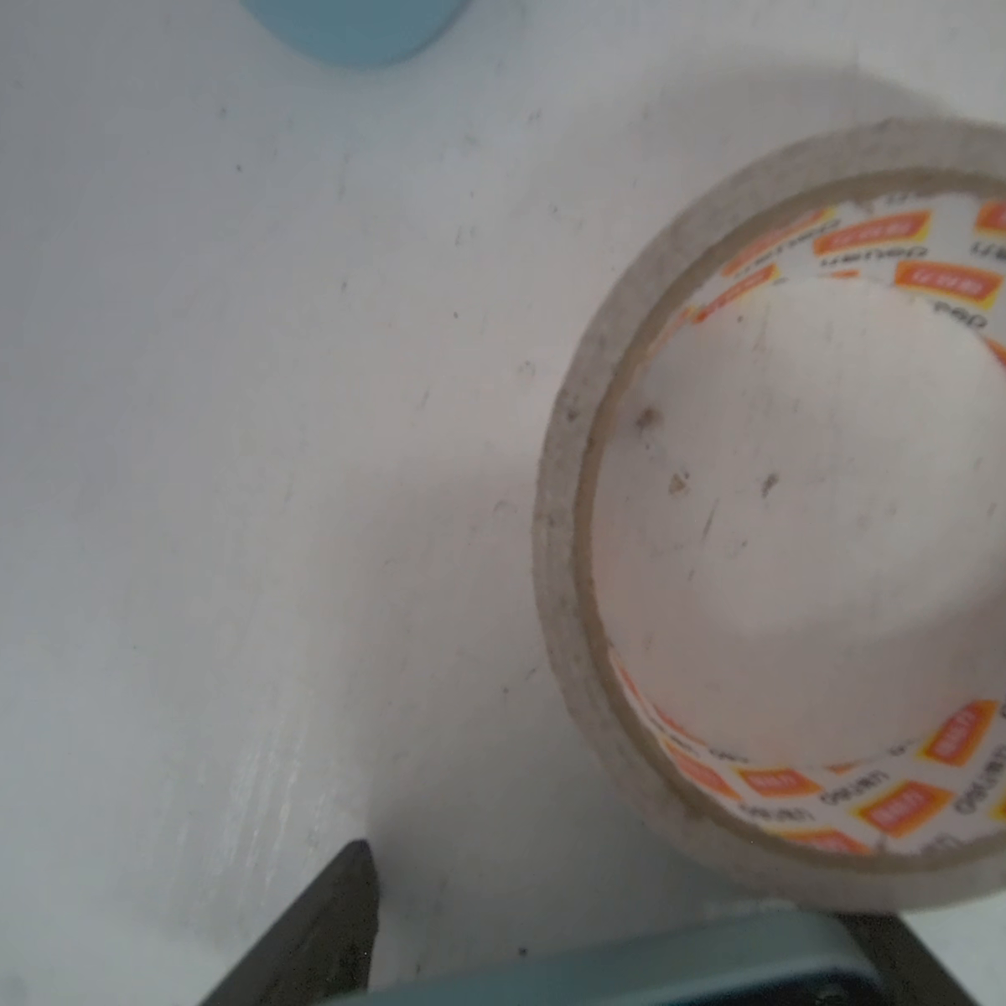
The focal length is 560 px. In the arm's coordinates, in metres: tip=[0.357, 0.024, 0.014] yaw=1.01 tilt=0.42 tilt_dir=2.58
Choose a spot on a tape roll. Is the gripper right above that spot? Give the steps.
Tape roll: pixel (876, 541)
Spot straight below the gripper: (564, 861)
Offset right in the image ~ 0.051 m
Offset up in the image ~ 0.052 m
Image right, in the arm's axes = (cos(yaw), sin(yaw)) = (cos(1.01), sin(1.01)) = (0.532, 0.847)
Image up, in the arm's axes = (-sin(yaw), cos(yaw)) = (-0.847, 0.532)
Move = offset right * image right + offset up * image up = 0.051 * (0.532, 0.847) + 0.052 * (-0.847, 0.532) = (-0.017, 0.071) m
Target = tip + move = (0.357, 0.024) + (-0.017, 0.071) = (0.340, 0.095) m
Length of the move = sqrt((-0.017)**2 + 0.071**2) = 0.073 m
Lined up (within 0.02 m)? 0.073 >= 0.02, so no
